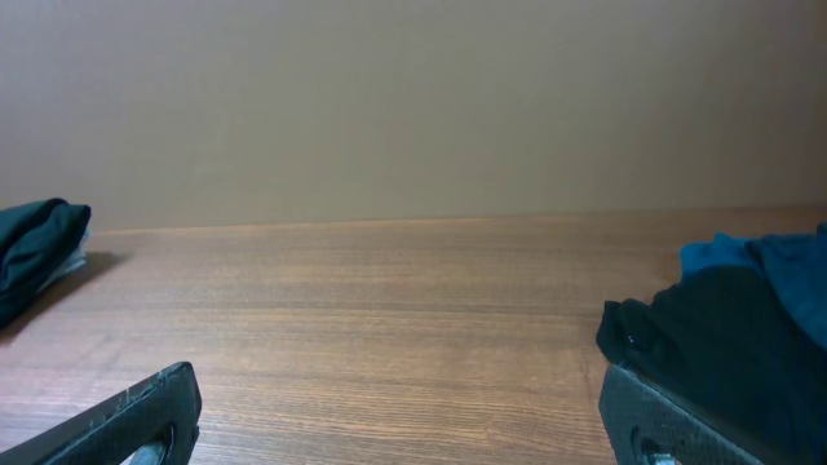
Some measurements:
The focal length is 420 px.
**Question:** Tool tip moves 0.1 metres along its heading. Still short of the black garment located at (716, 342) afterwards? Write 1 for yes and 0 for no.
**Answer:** 1

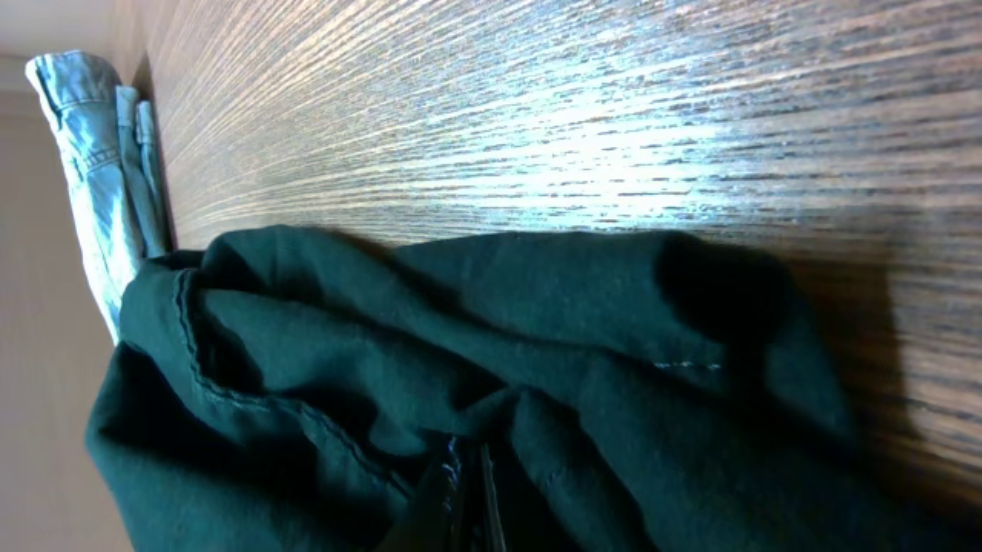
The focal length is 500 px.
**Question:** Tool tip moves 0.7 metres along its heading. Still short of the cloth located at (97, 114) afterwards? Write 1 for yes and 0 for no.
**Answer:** 0

